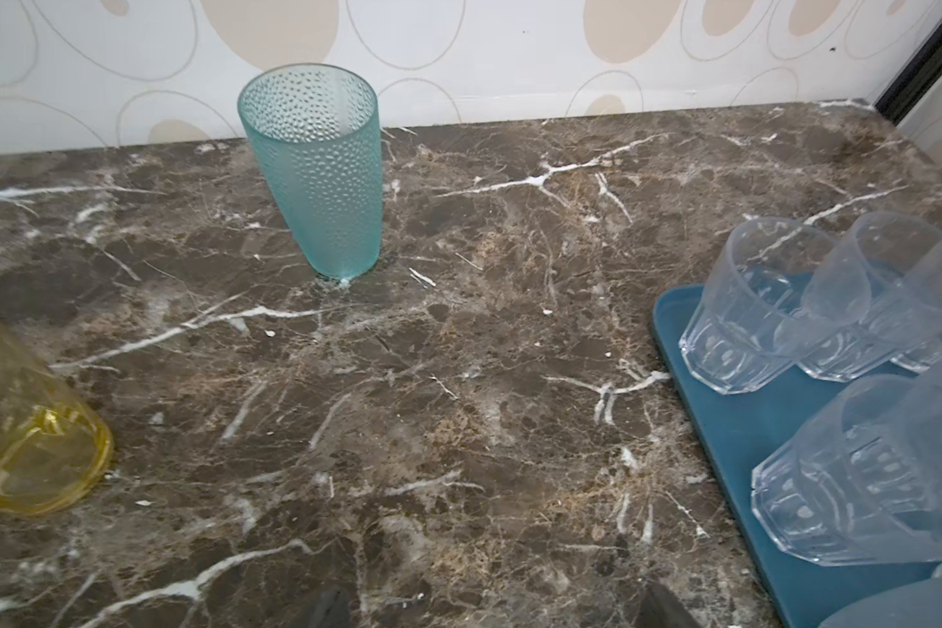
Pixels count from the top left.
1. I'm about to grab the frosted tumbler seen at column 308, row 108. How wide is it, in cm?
7.2
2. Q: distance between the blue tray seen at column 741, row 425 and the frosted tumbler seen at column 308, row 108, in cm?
36.0
